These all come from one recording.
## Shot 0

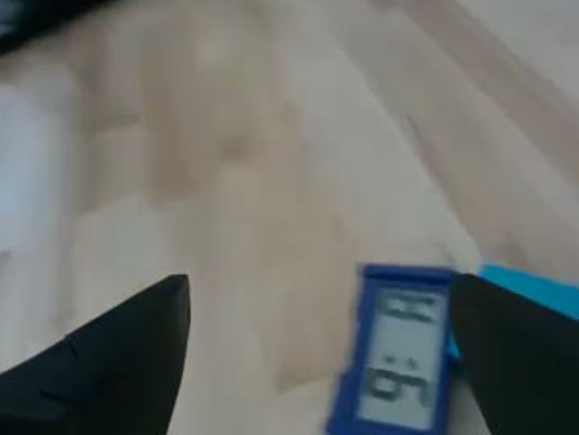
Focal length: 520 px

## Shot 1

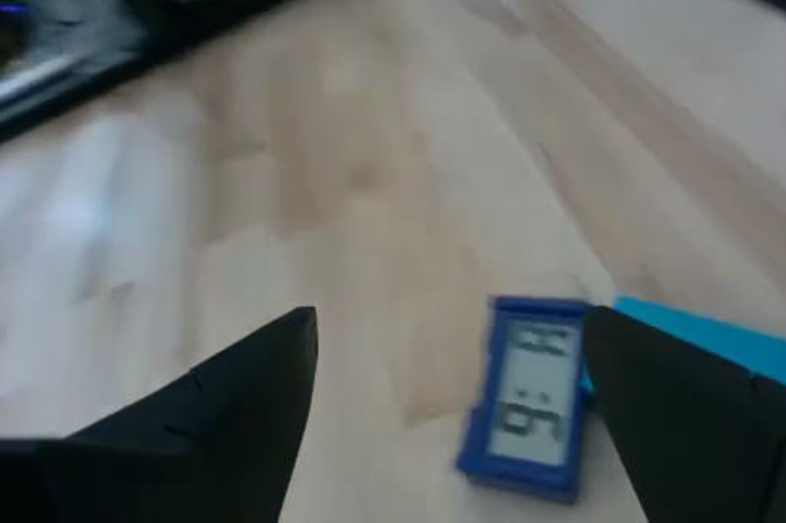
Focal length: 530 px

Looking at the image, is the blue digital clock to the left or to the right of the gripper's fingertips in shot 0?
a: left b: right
b
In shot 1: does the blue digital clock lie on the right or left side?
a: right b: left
a
